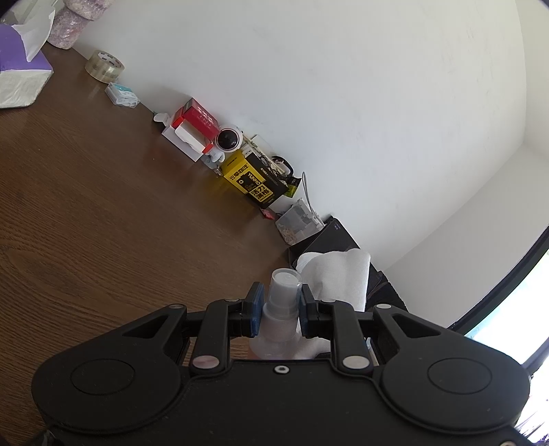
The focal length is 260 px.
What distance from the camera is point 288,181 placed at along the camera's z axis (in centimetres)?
81.6

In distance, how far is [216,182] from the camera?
0.64 m

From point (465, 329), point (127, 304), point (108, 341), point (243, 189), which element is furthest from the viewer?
point (465, 329)

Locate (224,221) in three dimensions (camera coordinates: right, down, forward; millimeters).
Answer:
(-118, -10, 531)

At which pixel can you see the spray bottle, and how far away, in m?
(280, 309), 0.119 m

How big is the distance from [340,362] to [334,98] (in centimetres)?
79.0

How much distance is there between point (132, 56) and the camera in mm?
446

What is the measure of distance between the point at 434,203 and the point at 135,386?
1482 millimetres

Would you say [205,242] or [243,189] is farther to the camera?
[243,189]

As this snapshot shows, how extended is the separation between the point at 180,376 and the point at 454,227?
5.585 ft

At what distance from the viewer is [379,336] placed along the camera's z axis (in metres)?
0.08

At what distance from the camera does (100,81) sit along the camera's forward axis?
0.39 m

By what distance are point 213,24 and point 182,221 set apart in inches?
19.42

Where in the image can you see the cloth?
(338,274)

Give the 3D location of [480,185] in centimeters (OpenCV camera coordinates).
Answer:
(128.6, -26.2, 127.1)

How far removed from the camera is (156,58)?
47.7 centimetres

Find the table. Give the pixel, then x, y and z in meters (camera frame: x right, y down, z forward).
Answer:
(103, 240), at (-0.189, 0.016, 0.226)

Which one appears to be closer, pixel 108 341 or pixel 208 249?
pixel 108 341

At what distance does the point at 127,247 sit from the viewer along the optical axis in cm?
25.2

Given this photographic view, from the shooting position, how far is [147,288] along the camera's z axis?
0.799 feet
